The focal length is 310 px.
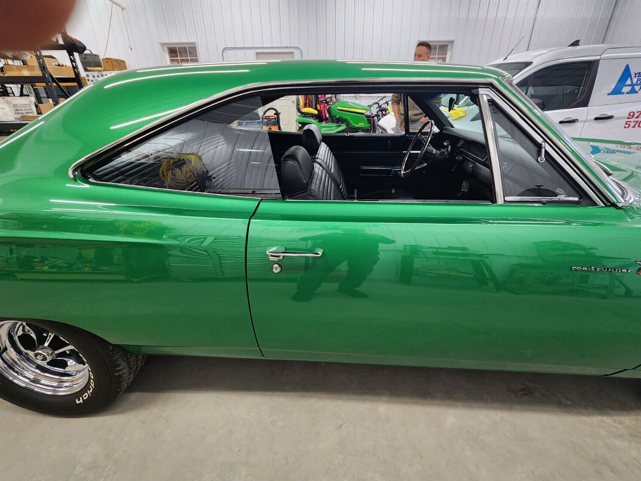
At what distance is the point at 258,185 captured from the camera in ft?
4.47

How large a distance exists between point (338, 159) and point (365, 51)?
23.8 ft

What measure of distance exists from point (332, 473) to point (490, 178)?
1.41 meters

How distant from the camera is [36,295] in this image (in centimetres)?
115

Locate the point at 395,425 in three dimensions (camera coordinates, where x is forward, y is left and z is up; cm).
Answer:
(141, -34, -84)

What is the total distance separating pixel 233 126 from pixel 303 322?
4.54 ft

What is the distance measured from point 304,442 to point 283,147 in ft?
6.12

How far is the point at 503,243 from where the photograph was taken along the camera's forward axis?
1051 mm

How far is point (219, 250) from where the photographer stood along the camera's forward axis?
1086 millimetres

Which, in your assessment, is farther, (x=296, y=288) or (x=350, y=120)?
(x=350, y=120)

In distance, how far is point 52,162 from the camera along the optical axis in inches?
44.2

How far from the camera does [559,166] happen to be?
1.12 m

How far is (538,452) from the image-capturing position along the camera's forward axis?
1.30 m

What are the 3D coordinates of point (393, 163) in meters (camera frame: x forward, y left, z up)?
(2.42, -0.58, 0.61)

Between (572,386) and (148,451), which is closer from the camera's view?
(148,451)

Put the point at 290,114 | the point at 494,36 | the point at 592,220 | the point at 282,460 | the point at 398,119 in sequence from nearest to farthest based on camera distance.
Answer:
the point at 592,220, the point at 282,460, the point at 398,119, the point at 290,114, the point at 494,36

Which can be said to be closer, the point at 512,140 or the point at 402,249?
the point at 402,249

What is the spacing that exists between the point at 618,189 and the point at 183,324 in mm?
1727

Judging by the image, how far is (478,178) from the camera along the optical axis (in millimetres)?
1697

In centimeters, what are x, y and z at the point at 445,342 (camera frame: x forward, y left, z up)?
(121, -49, -40)

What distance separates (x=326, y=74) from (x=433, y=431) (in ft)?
5.16

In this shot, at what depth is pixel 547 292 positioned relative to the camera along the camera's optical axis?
1075 millimetres

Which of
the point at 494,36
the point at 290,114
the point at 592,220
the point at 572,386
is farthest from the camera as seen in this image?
the point at 494,36
